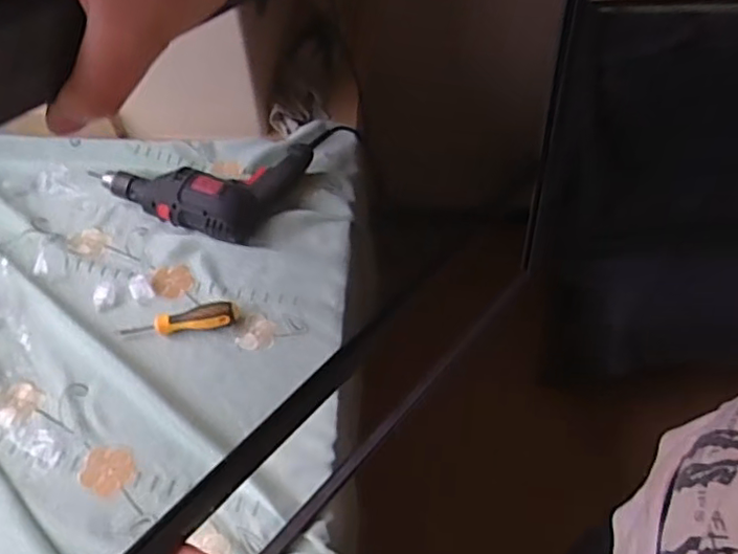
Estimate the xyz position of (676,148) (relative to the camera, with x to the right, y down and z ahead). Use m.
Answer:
(0.744, -0.312, 1.472)

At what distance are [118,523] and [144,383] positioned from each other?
0.165 meters

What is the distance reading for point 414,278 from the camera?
1262 mm

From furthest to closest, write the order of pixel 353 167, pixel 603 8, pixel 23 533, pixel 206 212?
pixel 603 8 > pixel 353 167 > pixel 206 212 > pixel 23 533

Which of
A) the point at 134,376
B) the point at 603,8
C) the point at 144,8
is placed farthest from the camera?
the point at 603,8

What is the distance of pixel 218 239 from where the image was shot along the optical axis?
2.963 feet

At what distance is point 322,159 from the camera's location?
3.321 ft

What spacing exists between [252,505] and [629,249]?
3.928 ft

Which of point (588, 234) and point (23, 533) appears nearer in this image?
point (23, 533)

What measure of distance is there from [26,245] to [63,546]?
44.1cm

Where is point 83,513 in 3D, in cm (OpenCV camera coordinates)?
(-30.8, 25.5, 67.2)

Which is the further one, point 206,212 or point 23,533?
point 206,212

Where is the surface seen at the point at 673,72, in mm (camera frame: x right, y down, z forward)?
(703, -471, 1403)

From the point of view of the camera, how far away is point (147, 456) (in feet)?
2.343

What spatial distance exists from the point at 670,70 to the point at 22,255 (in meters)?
1.368

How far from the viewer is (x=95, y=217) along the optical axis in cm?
94.6

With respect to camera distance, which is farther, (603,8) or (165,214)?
(603,8)

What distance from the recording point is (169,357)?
0.786m

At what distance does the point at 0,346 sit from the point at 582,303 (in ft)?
4.176

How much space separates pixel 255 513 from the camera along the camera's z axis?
0.672 metres

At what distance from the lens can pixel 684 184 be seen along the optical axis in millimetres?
1492

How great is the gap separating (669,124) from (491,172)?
43.0cm

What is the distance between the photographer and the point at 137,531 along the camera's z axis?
0.659 m
